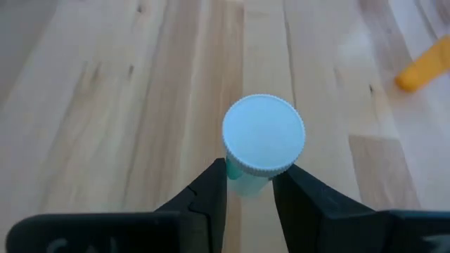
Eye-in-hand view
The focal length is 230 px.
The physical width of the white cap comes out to 0.026m.
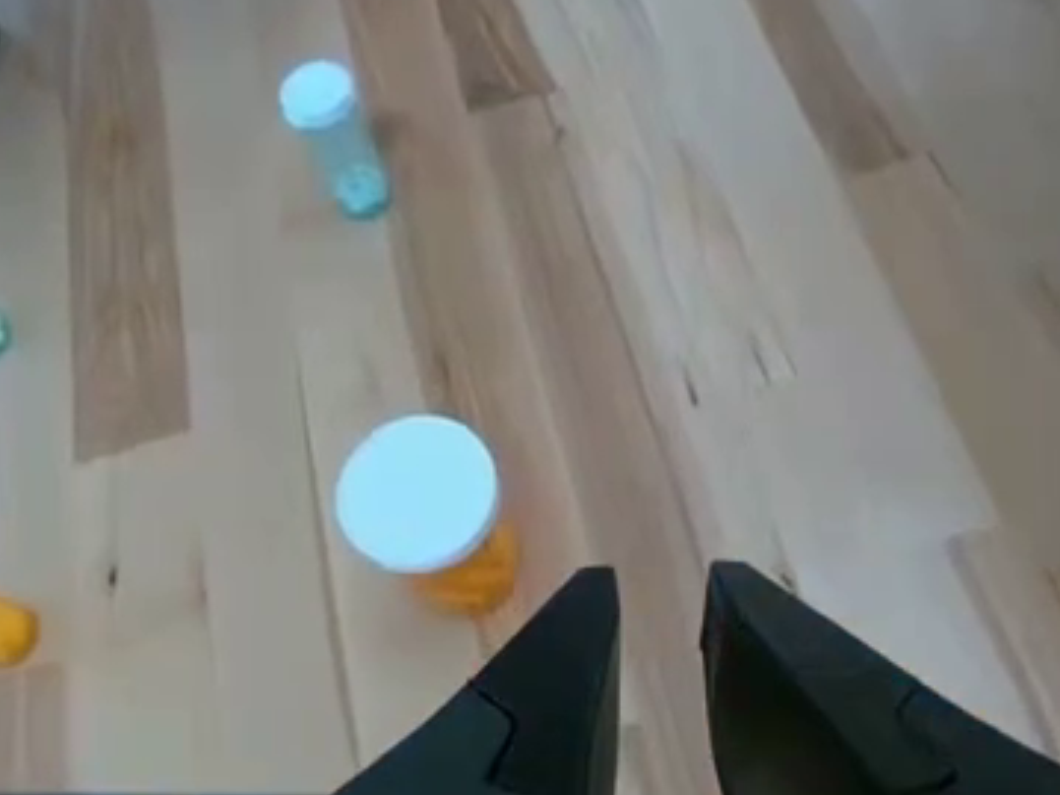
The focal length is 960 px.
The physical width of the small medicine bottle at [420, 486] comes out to 0.042m.
